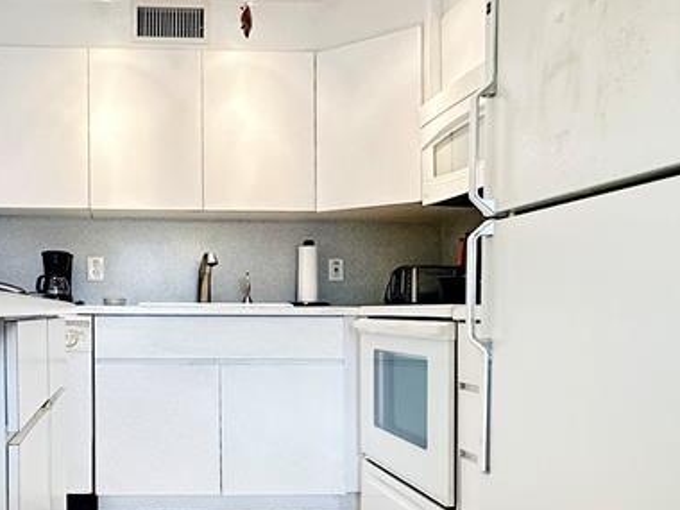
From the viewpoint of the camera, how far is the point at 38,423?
45.6 inches

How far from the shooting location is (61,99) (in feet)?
9.78

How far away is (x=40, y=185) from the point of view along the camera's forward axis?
9.59ft

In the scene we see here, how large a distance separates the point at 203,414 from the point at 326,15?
192cm

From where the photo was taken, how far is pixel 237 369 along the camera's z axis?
2.80 metres

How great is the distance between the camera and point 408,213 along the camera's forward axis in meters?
3.38

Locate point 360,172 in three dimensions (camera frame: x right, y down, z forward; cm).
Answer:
(7, -35, 312)

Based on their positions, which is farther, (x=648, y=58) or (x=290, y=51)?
(x=290, y=51)

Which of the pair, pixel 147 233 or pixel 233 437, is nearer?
pixel 233 437

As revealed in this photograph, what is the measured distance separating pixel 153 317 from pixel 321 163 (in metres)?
1.07

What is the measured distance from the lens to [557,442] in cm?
134

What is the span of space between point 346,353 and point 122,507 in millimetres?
1187

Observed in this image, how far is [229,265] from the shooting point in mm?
3406

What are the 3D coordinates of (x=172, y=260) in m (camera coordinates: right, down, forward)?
(-0.87, 0.03, 3.34)

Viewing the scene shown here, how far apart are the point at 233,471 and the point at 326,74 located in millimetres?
1853

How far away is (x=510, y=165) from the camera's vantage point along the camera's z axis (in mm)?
1551

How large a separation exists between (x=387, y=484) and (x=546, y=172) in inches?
58.0

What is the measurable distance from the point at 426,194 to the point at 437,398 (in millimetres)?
1019

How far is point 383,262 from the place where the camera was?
3573 mm

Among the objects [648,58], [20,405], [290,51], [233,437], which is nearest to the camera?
[20,405]

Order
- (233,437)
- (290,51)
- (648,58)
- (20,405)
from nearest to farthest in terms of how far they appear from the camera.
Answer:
(20,405) → (648,58) → (233,437) → (290,51)

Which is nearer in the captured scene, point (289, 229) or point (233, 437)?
point (233, 437)

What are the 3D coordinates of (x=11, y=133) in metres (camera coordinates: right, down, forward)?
(-1.50, -0.56, 2.91)
